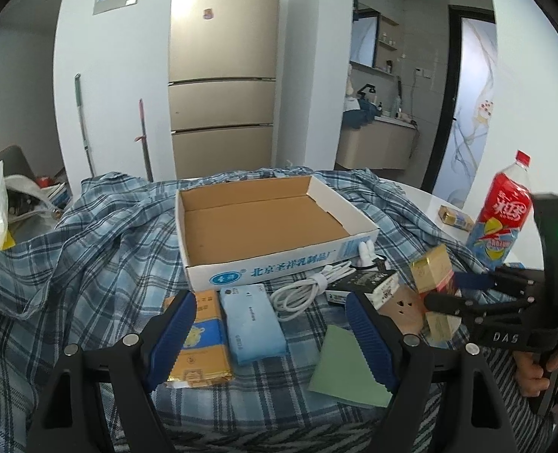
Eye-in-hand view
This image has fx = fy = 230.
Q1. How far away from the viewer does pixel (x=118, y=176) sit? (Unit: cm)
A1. 38.3

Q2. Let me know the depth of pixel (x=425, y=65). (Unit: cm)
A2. 140.3

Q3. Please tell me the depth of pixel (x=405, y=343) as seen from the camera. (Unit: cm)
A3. 6.9

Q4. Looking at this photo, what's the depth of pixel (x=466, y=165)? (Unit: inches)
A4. 54.9

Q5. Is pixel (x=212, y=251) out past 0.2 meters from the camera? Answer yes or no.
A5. Yes

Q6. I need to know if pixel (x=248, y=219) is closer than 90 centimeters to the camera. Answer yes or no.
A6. Yes

